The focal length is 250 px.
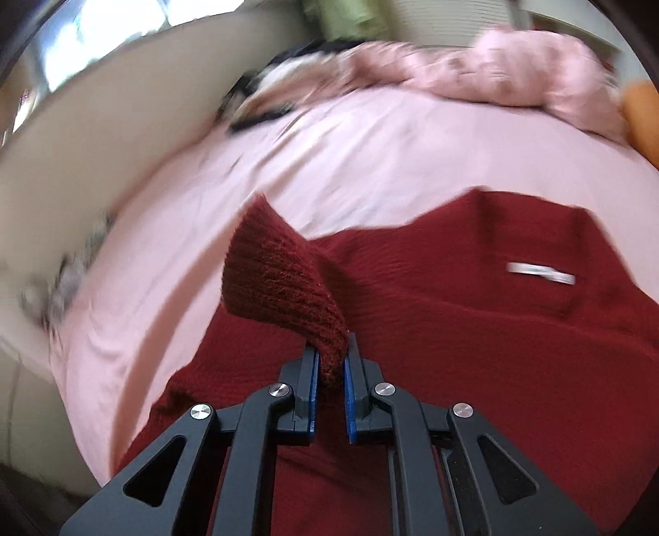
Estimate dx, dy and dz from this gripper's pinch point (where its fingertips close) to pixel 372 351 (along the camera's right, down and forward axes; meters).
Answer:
(0.027, 0.010, 0.022)

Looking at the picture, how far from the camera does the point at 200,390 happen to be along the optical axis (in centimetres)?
16.6

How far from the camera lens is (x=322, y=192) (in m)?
0.314

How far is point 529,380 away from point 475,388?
0.118 feet

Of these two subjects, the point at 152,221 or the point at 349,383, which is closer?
the point at 349,383

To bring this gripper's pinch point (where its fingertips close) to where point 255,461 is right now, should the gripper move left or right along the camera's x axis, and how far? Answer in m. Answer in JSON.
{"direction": "left", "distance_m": 0.018}

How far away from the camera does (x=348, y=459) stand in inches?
4.39

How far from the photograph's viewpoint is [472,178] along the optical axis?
0.830ft

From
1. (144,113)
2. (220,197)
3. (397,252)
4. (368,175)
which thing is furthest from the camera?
(144,113)

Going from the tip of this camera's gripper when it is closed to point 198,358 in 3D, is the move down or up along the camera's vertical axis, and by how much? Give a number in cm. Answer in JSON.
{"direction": "down", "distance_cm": 3.2}

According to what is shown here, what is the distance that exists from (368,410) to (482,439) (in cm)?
3.6

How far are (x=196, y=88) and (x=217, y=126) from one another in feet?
0.744

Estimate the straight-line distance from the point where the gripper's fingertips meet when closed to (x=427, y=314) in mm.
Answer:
70

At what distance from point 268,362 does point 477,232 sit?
197mm

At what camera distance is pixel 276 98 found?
70.6 centimetres

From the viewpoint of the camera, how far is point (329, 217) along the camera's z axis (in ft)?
0.910

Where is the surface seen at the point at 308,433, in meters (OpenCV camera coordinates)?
(-0.005, 0.045, 0.062)

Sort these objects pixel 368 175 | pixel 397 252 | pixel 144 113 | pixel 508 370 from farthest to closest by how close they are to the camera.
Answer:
pixel 144 113 > pixel 368 175 > pixel 397 252 > pixel 508 370

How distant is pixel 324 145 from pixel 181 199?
32.4cm

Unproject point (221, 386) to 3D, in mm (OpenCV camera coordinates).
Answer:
(-80, 83, 166)

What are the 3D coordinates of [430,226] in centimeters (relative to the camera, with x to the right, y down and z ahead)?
(8.8, -4.3, 20.2)

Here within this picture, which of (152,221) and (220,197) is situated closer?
(220,197)

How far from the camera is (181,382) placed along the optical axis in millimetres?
171

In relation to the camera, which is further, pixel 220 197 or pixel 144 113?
pixel 144 113

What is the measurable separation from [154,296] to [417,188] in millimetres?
356

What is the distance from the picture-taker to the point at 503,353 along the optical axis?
0.388ft

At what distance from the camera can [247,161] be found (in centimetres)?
45.8
